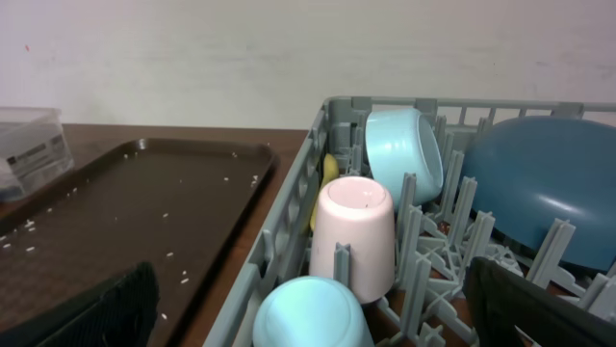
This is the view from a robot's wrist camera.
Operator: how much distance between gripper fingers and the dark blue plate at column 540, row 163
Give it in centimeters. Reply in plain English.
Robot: About 29.7 centimetres straight-line.
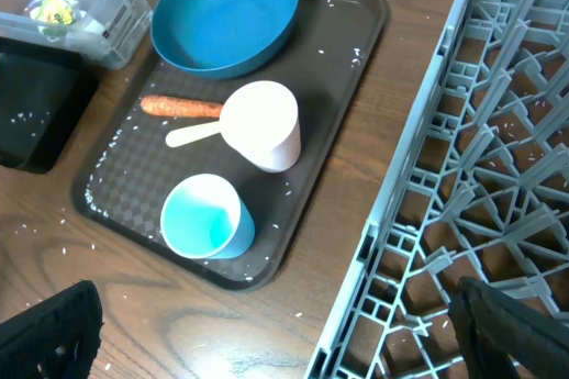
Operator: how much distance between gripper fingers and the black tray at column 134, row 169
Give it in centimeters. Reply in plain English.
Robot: About 40.5 centimetres straight-line.
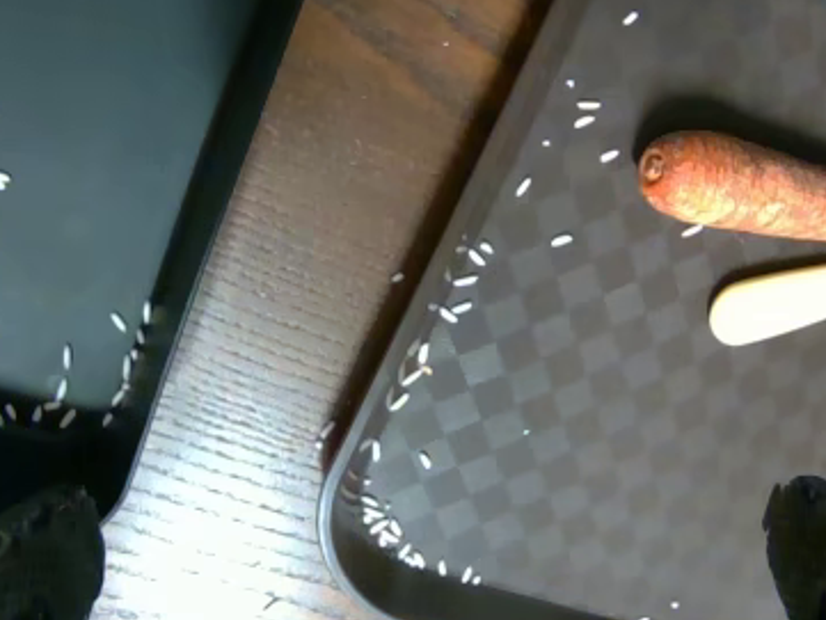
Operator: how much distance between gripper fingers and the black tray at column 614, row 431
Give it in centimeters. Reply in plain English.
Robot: About 17.1 centimetres straight-line.
